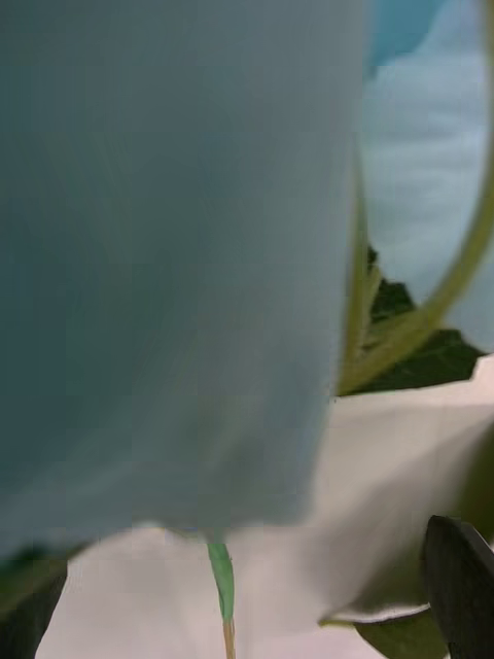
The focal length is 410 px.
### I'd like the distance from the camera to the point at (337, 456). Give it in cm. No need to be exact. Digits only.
14

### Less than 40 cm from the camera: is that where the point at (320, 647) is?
Yes.

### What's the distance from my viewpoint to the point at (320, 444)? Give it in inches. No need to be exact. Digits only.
5

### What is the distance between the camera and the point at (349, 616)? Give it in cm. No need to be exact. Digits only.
16

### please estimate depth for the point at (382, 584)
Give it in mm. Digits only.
161

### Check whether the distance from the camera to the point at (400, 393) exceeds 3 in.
Yes.

